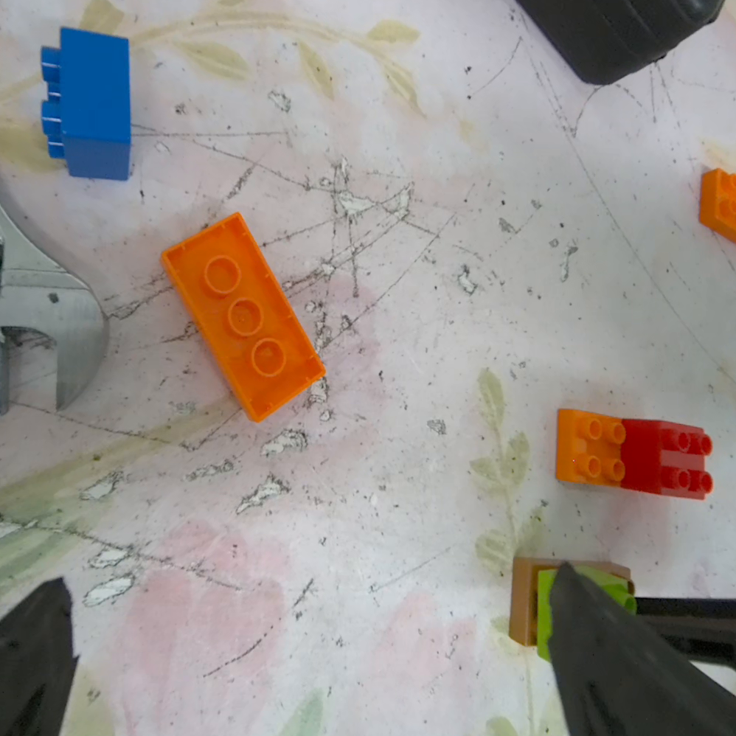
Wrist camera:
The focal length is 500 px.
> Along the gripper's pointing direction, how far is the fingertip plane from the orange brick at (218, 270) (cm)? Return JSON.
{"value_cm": 10}
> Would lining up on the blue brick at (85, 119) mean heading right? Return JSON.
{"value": false}
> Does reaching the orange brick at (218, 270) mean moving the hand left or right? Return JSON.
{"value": "left"}
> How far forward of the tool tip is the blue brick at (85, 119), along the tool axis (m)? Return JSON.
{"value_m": 0.09}
